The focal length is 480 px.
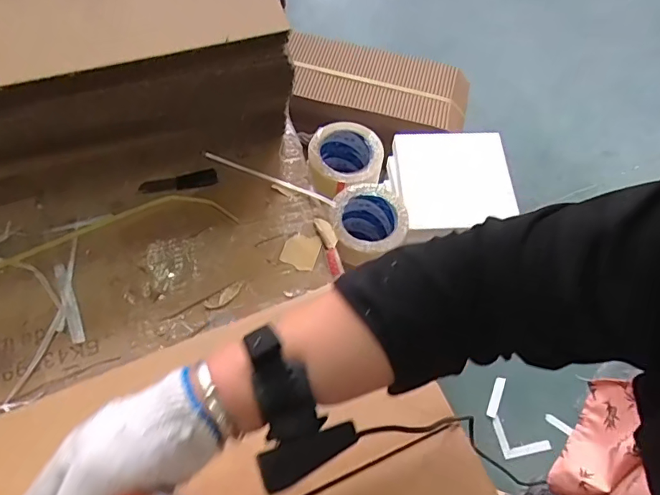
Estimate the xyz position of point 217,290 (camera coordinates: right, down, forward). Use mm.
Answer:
(-134, 51, 576)

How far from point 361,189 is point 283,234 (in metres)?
0.139

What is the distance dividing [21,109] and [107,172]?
139mm

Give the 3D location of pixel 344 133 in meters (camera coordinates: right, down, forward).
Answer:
(0.023, -0.176, 0.742)

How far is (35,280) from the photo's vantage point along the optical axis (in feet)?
1.887

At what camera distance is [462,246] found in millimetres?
331

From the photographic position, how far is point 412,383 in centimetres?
35.9

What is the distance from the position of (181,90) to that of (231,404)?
0.373m

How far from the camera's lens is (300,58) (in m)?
1.005

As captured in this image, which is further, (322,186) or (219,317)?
(322,186)

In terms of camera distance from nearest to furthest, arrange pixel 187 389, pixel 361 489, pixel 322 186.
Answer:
pixel 187 389 → pixel 361 489 → pixel 322 186

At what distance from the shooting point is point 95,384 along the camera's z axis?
1.511 ft

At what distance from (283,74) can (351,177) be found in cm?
18.9

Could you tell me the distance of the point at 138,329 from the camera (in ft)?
1.803

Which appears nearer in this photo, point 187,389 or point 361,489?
point 187,389

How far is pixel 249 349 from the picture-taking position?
31.6 cm

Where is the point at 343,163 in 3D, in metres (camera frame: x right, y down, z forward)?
(0.023, -0.140, 0.804)

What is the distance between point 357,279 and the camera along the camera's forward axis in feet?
1.076

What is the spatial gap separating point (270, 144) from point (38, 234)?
0.316 meters

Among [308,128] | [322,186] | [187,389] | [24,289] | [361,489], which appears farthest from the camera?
[308,128]

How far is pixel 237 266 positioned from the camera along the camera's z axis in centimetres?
58.6

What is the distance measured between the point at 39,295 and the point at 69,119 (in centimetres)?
20.7
